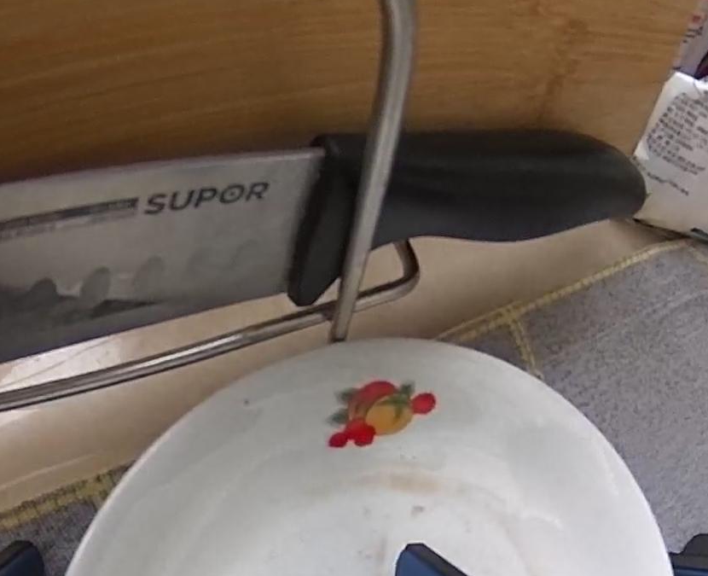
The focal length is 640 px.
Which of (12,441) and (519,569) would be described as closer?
(12,441)

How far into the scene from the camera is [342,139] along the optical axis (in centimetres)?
10.9

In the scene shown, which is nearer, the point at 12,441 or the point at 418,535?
the point at 12,441

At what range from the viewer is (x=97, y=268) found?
99 millimetres

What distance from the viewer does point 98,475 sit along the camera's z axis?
0.487ft

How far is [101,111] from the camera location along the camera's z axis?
88 mm

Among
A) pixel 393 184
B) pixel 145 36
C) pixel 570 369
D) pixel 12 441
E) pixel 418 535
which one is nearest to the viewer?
pixel 145 36

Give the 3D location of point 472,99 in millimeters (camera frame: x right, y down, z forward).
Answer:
(29, -44, 144)

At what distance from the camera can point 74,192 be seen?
3.27 inches

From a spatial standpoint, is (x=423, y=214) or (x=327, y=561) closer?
(x=423, y=214)

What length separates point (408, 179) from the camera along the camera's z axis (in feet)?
0.398

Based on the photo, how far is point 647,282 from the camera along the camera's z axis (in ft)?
0.887

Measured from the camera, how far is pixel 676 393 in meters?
0.249

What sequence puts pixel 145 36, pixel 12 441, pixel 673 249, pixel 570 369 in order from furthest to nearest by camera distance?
pixel 673 249 > pixel 570 369 > pixel 12 441 > pixel 145 36

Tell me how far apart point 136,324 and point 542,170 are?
98mm

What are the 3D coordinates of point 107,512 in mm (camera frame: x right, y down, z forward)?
(-50, 46, 118)

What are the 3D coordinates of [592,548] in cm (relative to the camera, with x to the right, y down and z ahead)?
(7.7, 7.5, 17.5)

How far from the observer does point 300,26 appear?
0.100 meters

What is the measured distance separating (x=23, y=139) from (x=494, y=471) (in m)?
0.153

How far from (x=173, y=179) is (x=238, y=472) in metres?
0.080

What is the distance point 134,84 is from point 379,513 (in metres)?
0.129

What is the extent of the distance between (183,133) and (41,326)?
0.043 metres

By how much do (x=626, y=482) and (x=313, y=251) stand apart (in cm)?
12.2
